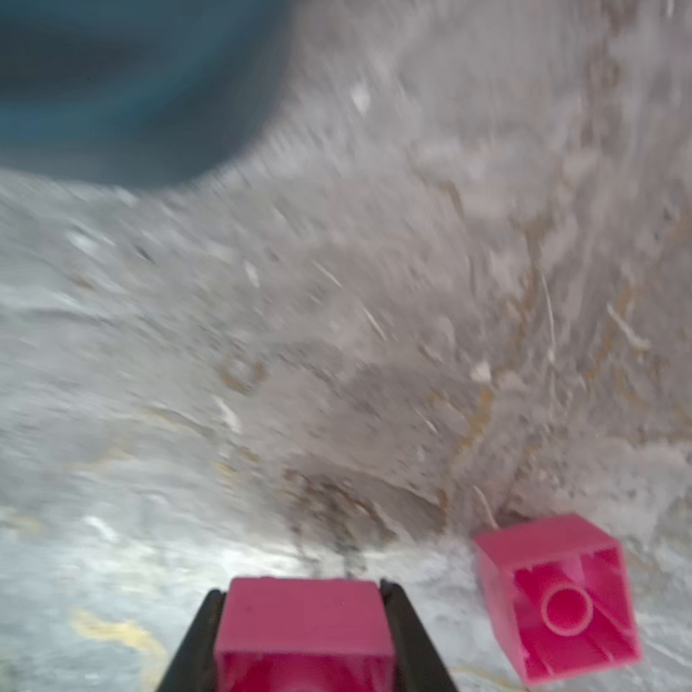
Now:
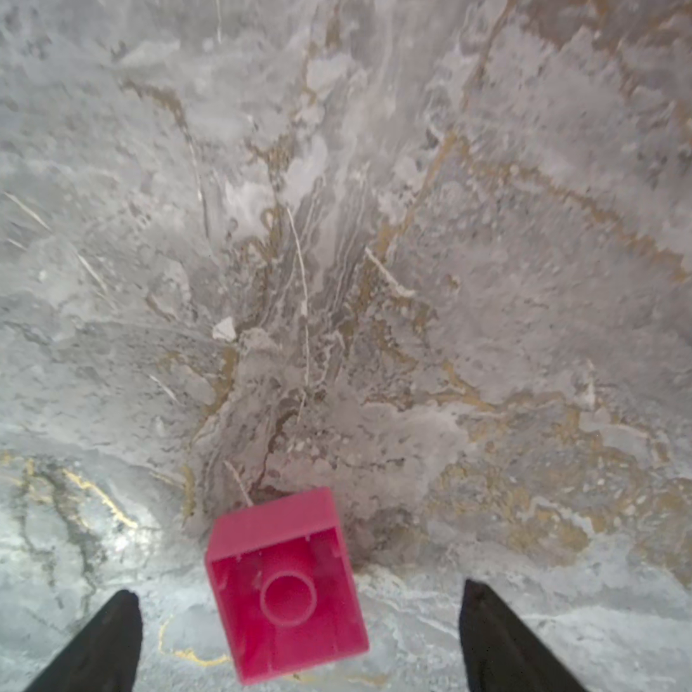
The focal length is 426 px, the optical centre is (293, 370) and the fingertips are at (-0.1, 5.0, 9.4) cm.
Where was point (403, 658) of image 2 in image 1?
[629, 679]
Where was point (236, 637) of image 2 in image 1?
[519, 641]
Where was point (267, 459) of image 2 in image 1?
[512, 486]
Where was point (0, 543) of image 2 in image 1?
[277, 551]
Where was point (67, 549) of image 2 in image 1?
[333, 558]
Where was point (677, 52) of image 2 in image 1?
out of view
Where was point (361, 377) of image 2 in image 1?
[600, 416]
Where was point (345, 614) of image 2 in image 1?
[616, 628]
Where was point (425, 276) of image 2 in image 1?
[660, 331]
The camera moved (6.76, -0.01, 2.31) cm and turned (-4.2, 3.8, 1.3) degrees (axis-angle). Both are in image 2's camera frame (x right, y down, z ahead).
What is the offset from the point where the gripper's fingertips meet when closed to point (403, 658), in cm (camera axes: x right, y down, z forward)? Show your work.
In image 1: (629, 679)
Lens distortion: small
Without the rotation = (629, 679) rotated by (4.2, -3.8, -1.3) degrees = (577, 614)
Shift in x = 577 - 403 = 174 px
Pixels from centre = 577 - 293 = 284 px
Depth = (focal length * move right - pixels from centre * move ahead) / shift = (426 * 6.76 - 284 * 2.31) / 174 = (2879.76 - 656.04) / 174 = 2223.72 / 174 = 12.8 cm
Right of the camera ~ 3.3 cm
Down from the camera ~ 8.1 cm
Offset = (right, down, depth) - fingertips = (3.3, 8.1, 12.8) - (-0.1, 5.0, 9.4) = (3.4, 3.1, 3.4) cm
Would the fingertips close on that exact spot? no
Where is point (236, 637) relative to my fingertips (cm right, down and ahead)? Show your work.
In image 1: (519, 641)
Lens distortion: small
Without the rotation = (519, 641) rotated by (4.2, -3.8, -1.3) degrees = (481, 587)
Shift in x = 481 - 236 = 245 px
Pixels from centre = 481 - 293 = 188 px
Depth = (focal length * move right - pixels from centre * move ahead) / shift = (426 * 6.76 - 188 * 2.31) / 245 = (2879.76 - 434.28) / 245 = 2445.48 / 245 = 10.0 cm
Right of the camera ~ -1.3 cm
Down from the camera ~ 5.9 cm
Offset = (right, down, depth) - fingertips = (-1.3, 5.9, 10.0) - (-0.1, 5.0, 9.4) = (-1.2, 0.9, 0.6) cm
Would the fingertips close on that exact spot? yes
